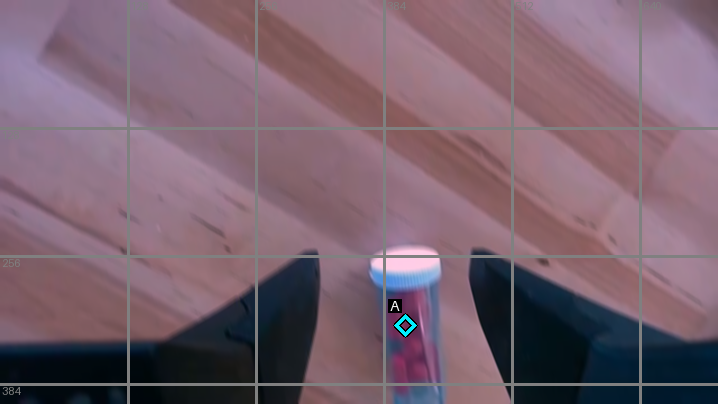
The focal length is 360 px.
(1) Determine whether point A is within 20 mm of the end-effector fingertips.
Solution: no
